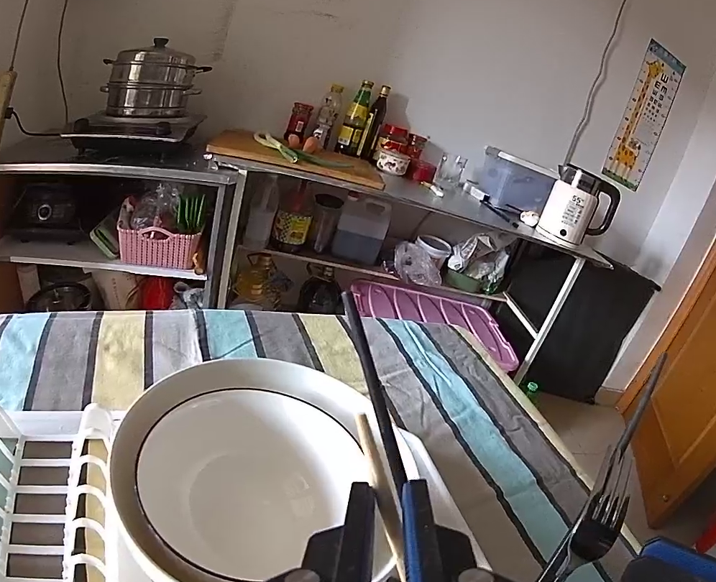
Prompt: distance camera point x=594, y=292
Response: ~1609 mm.

Prompt: How far away from the viewer does point x=304, y=511 sit?
Response: ~205 mm.

Prompt: Which is further into the scene, point x=58, y=368 or point x=477, y=221?
Response: Point x=477, y=221.

Prompt: How distant is point x=304, y=511 from point x=58, y=368?
Response: ~246 mm.

Prompt: I need to know which is nearer the camera, point x=193, y=290 or point x=430, y=451.
Response: Point x=430, y=451.

Prompt: What depth does the camera see point x=535, y=199 at?
Response: ~1351 mm.

Prompt: Can you estimate how far point x=594, y=292 is from point x=535, y=199?
Response: ~542 mm.

